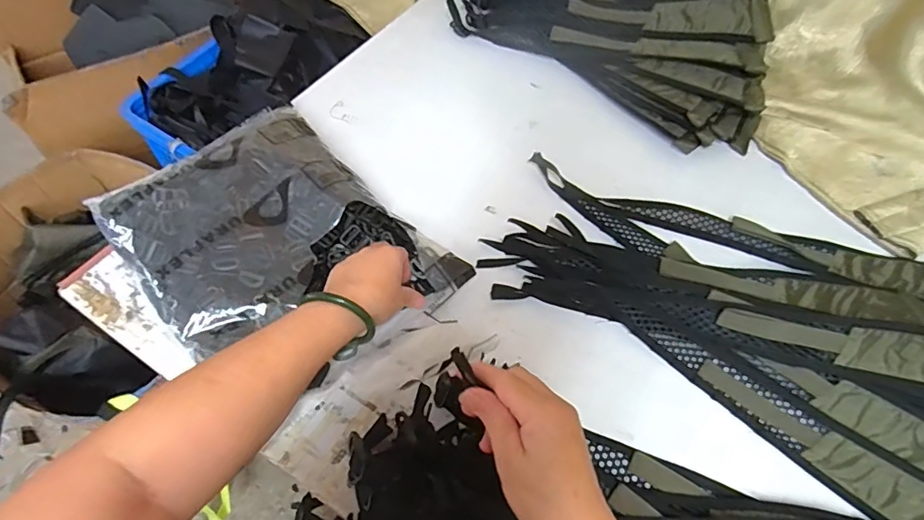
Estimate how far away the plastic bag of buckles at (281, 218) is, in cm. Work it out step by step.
Endpoints: (99, 203), (472, 276)
Physical size ≈ 41.7 cm
Size in pixels = √((472 - 99)² + (276 - 203)²) = 380 px
Focal length ≈ 520 px
Depth = focal length × physical size / size in pixels = 520 × 41.7 / 380 = 57.1 cm
